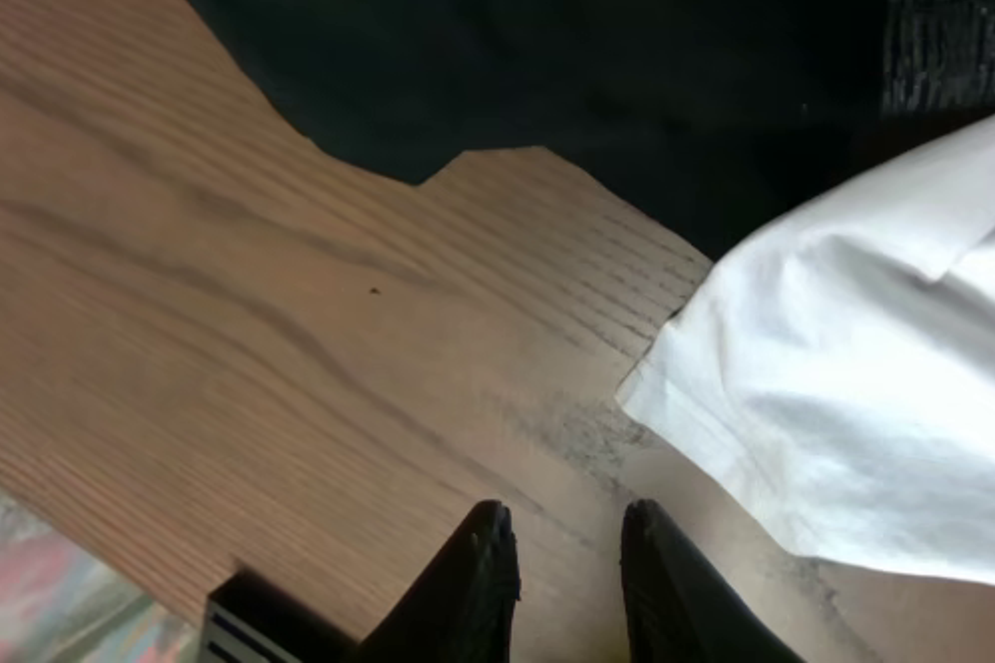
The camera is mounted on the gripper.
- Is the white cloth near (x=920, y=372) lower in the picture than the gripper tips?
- No.
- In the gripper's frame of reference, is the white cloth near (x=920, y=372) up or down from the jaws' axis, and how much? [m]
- It's 0.028 m down.
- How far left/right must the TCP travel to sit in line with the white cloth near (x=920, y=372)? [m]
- 0.103 m to the right, roughly.
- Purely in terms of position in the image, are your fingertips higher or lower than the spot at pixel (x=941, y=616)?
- The fingertips are higher in the image.
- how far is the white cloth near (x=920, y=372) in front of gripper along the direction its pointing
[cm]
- 8.9 cm in the pointing direction.
